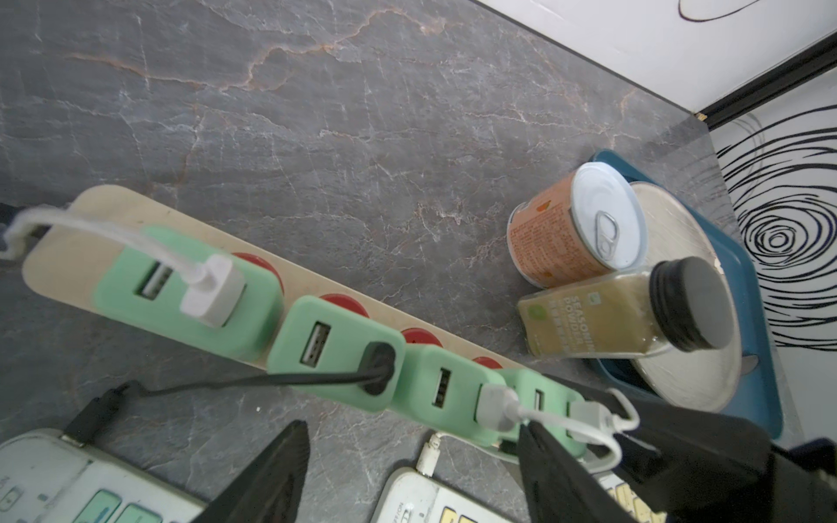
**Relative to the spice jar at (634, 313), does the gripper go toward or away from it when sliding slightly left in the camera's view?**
away from

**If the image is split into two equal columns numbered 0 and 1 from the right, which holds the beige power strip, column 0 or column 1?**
column 1

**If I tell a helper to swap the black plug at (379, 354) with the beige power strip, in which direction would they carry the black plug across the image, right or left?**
left

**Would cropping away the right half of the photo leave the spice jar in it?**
no

